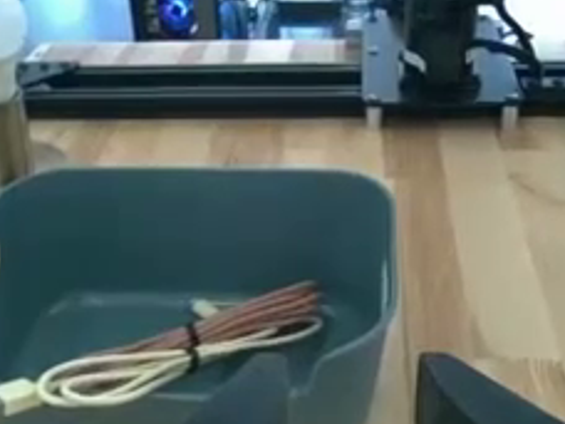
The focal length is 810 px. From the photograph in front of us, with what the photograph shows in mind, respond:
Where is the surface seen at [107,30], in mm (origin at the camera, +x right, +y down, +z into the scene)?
(-691, -712, 3213)

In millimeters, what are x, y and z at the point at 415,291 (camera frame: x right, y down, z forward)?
(77, 46, 466)

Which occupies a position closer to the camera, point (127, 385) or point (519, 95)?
point (127, 385)

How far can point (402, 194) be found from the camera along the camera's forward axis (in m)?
0.563

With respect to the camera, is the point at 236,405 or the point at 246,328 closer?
the point at 236,405

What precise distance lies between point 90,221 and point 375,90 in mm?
298

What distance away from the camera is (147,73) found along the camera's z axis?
728 millimetres

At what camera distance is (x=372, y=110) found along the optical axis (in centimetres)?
65.8

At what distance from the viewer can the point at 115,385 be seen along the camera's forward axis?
1.125 ft

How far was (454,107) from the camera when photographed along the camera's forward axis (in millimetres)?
648

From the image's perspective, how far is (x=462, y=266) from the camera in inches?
19.09

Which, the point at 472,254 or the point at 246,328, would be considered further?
the point at 472,254

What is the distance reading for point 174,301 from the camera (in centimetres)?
45.9

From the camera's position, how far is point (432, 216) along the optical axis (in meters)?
0.535

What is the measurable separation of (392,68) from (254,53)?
0.171 metres

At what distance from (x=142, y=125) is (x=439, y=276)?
1.039 ft

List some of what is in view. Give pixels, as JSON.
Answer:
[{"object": "white cable", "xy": [107, 378]}, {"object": "reddish-brown cable", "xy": [256, 313]}]

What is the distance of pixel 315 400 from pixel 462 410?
23.6 centimetres
